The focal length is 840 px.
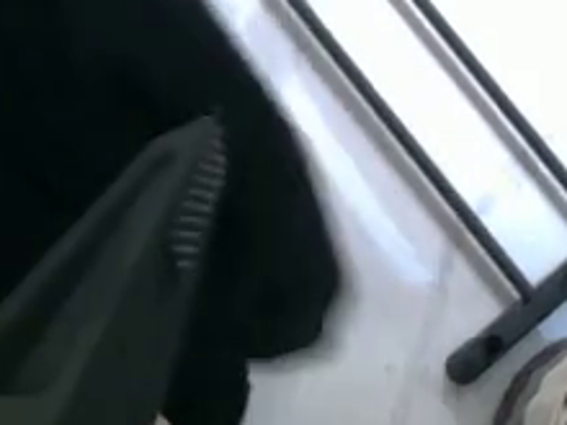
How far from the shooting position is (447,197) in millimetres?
928

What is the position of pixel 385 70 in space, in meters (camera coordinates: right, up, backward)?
(0.120, 0.165, -0.960)

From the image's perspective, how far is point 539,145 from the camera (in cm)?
93.1

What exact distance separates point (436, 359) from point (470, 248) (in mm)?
129

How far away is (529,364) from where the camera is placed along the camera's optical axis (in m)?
0.872

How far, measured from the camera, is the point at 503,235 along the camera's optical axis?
92.2 cm

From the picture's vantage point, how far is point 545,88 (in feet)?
3.146

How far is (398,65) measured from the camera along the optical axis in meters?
0.963

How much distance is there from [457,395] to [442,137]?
0.952 ft

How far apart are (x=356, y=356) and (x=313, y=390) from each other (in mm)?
56

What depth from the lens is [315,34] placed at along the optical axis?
0.951 metres

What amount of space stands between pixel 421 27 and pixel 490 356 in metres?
0.396

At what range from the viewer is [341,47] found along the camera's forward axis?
0.958 metres

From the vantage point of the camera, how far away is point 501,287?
909 millimetres

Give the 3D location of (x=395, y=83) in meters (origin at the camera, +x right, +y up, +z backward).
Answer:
(0.131, 0.150, -0.959)

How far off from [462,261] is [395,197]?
104 mm

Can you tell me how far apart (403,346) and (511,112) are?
301mm

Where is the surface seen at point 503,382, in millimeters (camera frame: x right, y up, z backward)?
(238, -184, -883)
